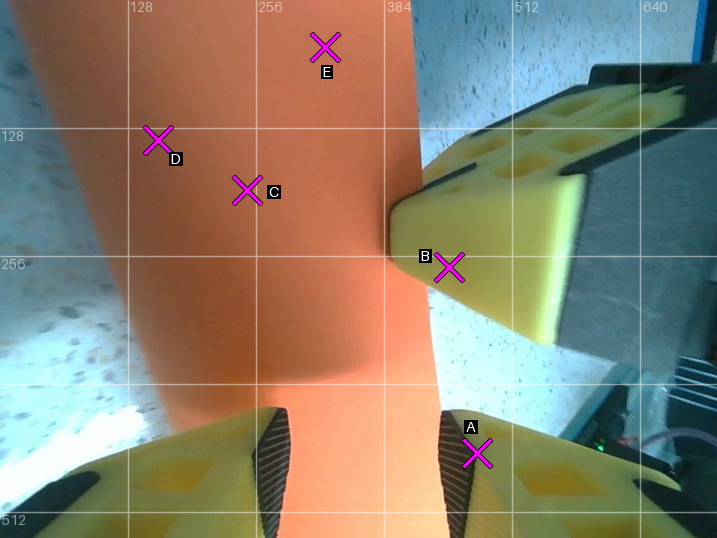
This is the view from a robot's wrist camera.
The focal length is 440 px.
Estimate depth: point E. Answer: The camera is 0.086 m from point E.
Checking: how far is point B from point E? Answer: approx 0.051 m
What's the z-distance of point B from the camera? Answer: Point B sits about 0.094 m away.
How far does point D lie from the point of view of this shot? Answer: Maybe 0.087 m.
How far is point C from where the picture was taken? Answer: I'd estimate 0.091 m.
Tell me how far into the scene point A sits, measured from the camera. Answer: I'd estimate 0.069 m.
